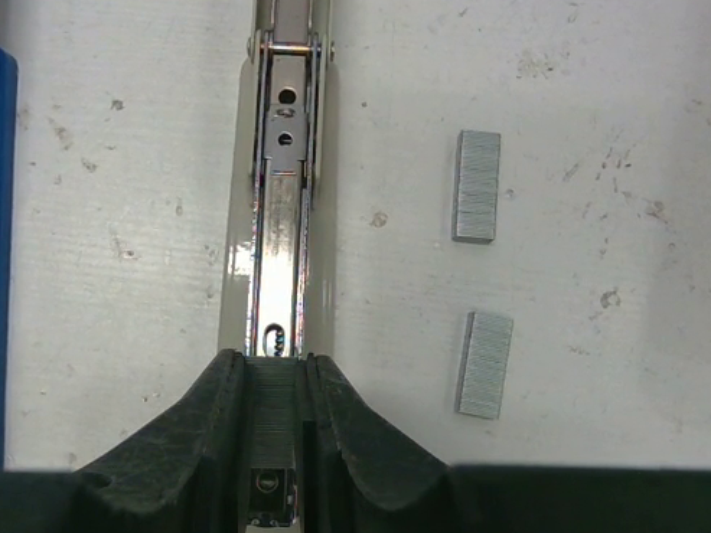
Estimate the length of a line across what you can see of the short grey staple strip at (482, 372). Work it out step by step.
True size: about 3.2 cm
Edges: (476, 415), (491, 314)
Size in pixels = sqrt((491 - 476)^2 + (415 - 314)^2) = 102 px
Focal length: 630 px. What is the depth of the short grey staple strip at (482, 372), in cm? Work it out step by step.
Distance = focal length * true size / size in pixels = 630 * 3.2 / 102 = 19.8 cm
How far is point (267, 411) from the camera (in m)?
0.148
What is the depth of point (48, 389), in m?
0.198
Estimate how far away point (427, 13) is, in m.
0.211
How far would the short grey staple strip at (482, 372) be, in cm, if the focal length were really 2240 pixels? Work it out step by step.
Distance = focal length * true size / size in pixels = 2240 * 3.2 / 102 = 70.3 cm
